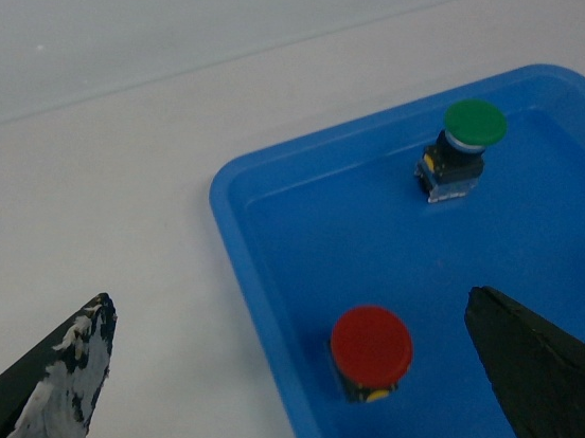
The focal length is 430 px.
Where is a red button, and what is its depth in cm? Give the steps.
Position in the image: (372, 348)
Edge pixels: (335, 364), (410, 337)
Size in the image = √((410 − 335)² + (364 − 337)²) = 80 px
Physical size ≈ 3.8 cm
Distance from the camera = focal length × physical size / size in the image = 430 × 3.8 / 80 = 20.4 cm
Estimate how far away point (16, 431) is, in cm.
6.6
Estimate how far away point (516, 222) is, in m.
0.32
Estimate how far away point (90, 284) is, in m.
0.31
